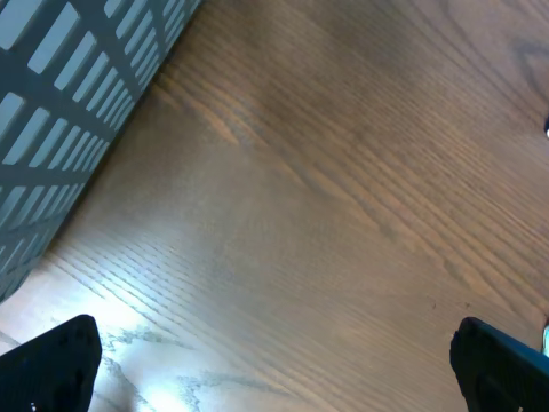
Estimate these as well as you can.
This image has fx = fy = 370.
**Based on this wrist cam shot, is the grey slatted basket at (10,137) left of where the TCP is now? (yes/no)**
Yes

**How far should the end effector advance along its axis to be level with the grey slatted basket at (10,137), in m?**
Approximately 0.070 m

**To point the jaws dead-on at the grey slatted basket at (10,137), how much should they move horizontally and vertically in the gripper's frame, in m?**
Left 0.102 m, up 0.033 m

